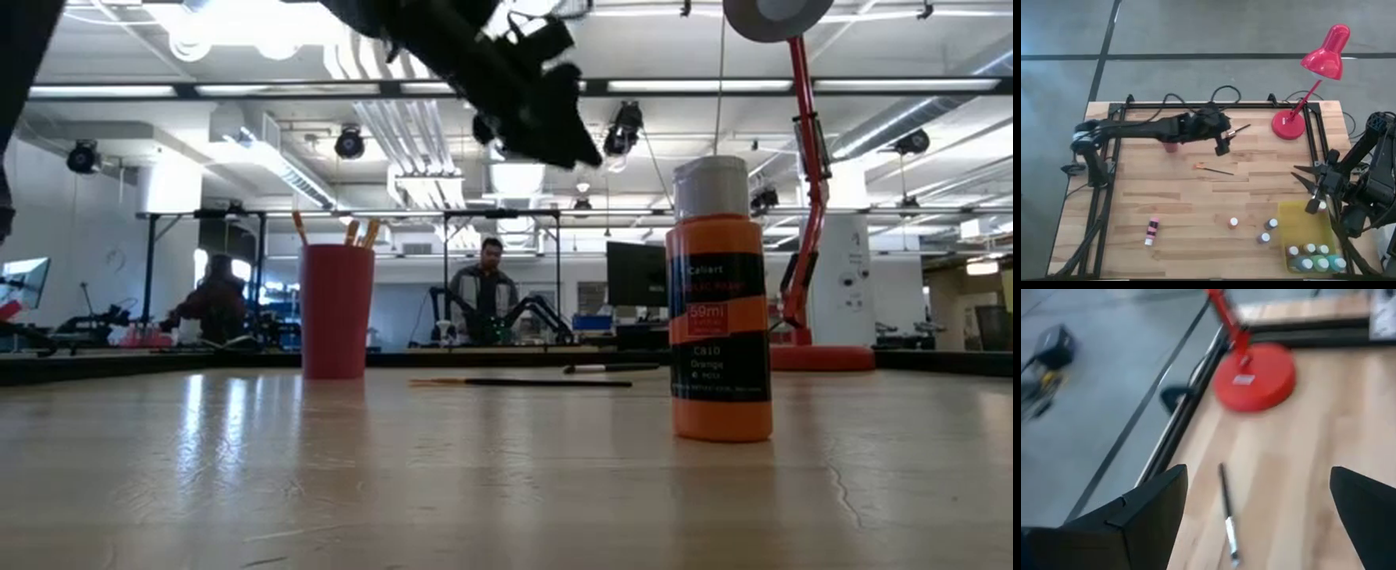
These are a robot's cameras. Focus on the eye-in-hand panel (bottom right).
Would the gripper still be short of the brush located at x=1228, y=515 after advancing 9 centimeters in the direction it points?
Yes.
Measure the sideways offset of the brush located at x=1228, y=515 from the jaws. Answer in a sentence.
Taken left-right from the claw, the brush located at x=1228, y=515 is located 0.021 meters left.
